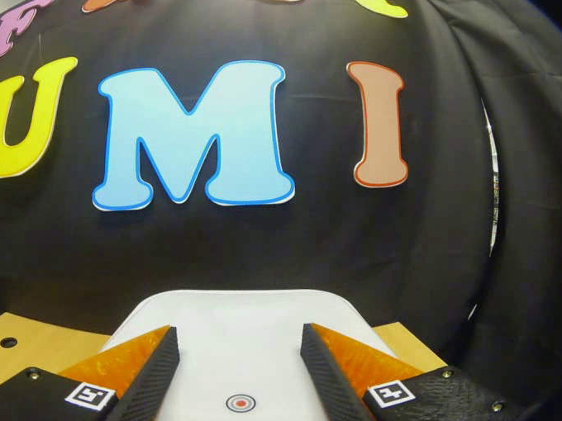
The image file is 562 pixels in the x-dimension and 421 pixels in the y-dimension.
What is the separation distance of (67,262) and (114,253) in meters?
0.126

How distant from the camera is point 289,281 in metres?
0.501

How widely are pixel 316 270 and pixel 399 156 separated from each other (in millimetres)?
328

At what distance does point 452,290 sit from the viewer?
22.61 inches

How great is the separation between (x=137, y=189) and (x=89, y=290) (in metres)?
0.282

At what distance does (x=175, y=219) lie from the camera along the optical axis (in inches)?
16.49

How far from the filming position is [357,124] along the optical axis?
0.472m

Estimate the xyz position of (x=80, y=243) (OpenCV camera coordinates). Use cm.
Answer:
(-38.4, 7.2, 39.1)

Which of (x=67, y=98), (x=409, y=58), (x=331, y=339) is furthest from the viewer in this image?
(x=409, y=58)

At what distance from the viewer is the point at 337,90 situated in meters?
0.454

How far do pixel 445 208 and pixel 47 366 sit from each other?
0.959 m

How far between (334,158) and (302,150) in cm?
6.5

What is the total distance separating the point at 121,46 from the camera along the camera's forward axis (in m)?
0.359

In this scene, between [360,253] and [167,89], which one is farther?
[360,253]

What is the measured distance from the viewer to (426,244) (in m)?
0.575

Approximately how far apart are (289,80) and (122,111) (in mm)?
311

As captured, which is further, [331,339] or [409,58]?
[409,58]

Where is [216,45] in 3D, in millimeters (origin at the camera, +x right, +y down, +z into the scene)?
(-107, -366, 401)

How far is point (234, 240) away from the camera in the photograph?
1.486ft

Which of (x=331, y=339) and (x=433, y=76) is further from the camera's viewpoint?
(x=433, y=76)

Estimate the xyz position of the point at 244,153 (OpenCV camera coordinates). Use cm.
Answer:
(-5.8, -10.7, 41.4)

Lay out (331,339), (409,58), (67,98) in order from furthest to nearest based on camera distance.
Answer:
(409,58), (67,98), (331,339)

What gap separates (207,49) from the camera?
39.8 centimetres
